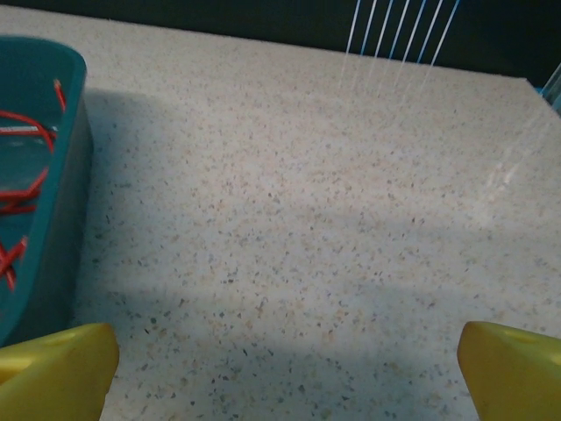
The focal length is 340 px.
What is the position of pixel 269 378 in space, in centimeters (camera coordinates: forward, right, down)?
(15.4, -0.6, 7.4)

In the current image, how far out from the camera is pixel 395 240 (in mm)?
219

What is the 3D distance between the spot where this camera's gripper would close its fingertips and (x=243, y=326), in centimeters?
8.2

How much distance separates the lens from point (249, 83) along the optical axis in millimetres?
345

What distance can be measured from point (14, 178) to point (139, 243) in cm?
9.9

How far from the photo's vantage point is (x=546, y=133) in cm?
33.8

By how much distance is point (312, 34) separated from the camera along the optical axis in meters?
0.423

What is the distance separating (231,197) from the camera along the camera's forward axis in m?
0.230

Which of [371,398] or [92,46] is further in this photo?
[92,46]

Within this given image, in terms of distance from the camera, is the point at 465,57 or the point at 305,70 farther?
the point at 465,57

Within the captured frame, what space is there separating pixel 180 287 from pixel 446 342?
0.463ft

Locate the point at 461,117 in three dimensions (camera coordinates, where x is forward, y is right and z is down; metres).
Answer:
(0.342, 0.181, -0.097)

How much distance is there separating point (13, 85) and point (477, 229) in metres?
0.331

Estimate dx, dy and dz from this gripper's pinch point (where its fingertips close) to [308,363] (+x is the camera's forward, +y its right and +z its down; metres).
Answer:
(0.068, 0.011, 0.036)

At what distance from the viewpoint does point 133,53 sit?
366 mm

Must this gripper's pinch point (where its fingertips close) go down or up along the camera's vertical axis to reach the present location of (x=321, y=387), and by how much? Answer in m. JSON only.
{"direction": "down", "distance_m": 0.043}

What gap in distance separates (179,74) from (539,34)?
0.418 metres

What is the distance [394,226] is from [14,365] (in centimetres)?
20.5

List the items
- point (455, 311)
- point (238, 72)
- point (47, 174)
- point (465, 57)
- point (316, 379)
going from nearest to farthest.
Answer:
point (47, 174) < point (316, 379) < point (455, 311) < point (238, 72) < point (465, 57)

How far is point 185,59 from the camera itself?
1.210 feet

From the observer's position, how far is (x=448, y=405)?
154mm

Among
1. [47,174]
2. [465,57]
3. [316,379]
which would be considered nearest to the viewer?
[47,174]

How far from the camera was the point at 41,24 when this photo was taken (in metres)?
0.392

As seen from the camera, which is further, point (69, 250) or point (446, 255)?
point (446, 255)

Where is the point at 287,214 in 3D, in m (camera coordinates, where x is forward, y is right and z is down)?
(0.225, 0.004, 0.000)

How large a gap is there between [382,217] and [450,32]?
1.024 feet

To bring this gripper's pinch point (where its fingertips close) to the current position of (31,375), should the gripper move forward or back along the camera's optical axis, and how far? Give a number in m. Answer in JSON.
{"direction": "back", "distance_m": 0.027}
